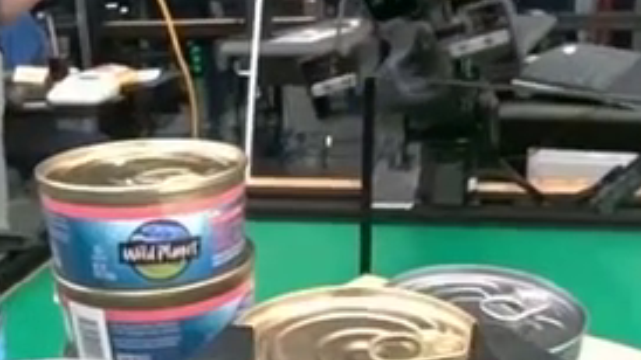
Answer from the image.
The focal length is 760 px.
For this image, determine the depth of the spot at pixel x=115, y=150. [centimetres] 33.5
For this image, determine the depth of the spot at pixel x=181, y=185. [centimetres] 28.9
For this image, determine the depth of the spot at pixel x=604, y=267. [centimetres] 69.5
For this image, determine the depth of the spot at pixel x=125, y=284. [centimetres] 28.9
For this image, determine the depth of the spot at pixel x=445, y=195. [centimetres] 82.4
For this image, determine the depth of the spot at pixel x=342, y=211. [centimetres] 83.1
